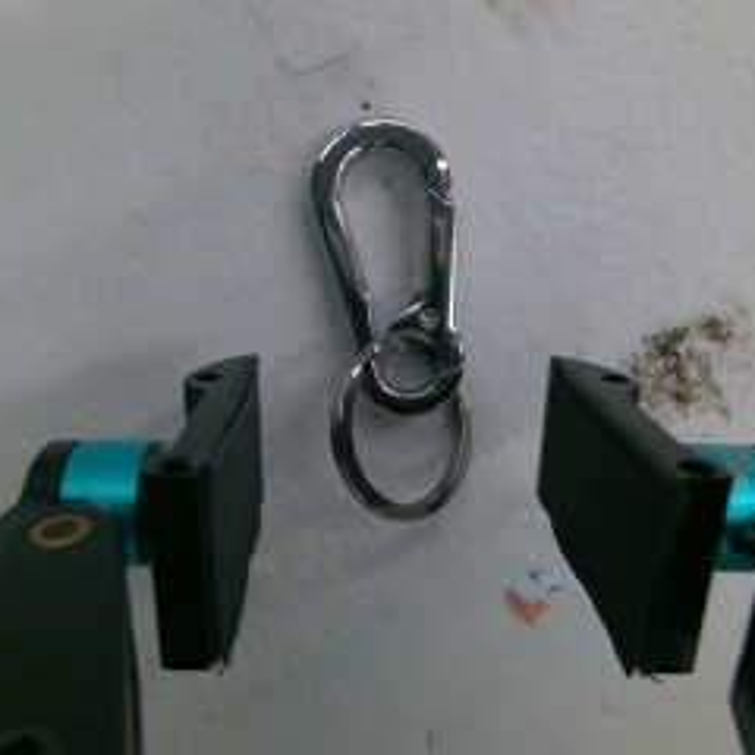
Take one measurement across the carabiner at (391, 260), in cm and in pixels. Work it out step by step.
Physical size ≈ 4.9 cm
Edge pixels: (370, 120), (415, 413)
Size in pixels = √((415 − 370)² + (413 − 120)²) = 296 px
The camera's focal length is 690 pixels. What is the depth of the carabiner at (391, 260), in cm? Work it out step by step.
Distance from the camera = focal length × physical size ÷ size in pixels = 690 × 4.9 ÷ 296 = 11.4 cm
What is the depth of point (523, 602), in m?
0.13
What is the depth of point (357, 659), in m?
0.12
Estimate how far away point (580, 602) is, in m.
0.13
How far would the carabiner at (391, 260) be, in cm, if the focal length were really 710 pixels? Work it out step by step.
Distance from the camera = focal length × physical size ÷ size in pixels = 710 × 4.9 ÷ 296 = 11.8 cm
